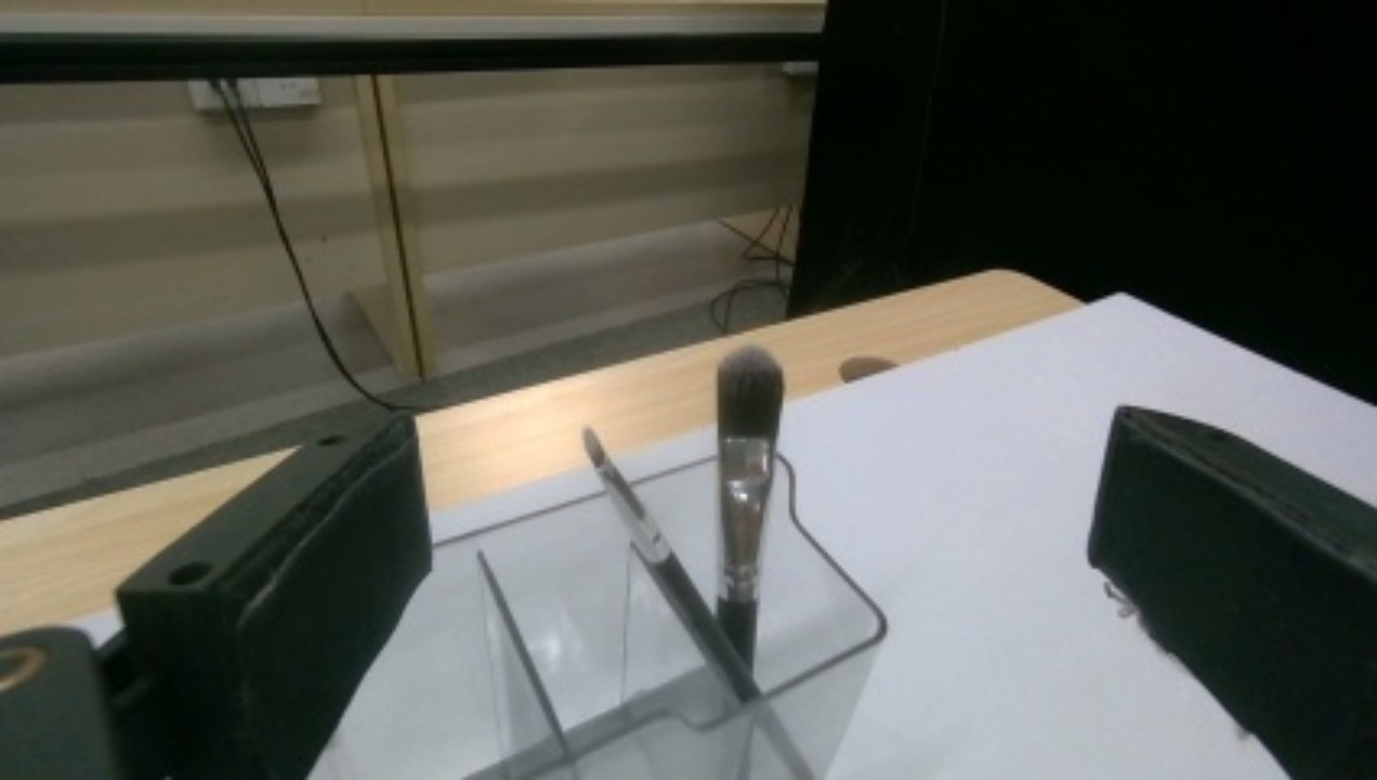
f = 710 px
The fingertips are 15.7cm off the table.
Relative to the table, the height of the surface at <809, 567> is 8.3cm.
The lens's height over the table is 22.2cm.
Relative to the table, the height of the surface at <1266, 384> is 0.0cm.
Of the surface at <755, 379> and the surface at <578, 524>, the surface at <578, 524> is lower.
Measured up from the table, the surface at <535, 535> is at 10.0cm.
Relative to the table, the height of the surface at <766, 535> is 8.7cm.
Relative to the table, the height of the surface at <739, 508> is 9.6cm.
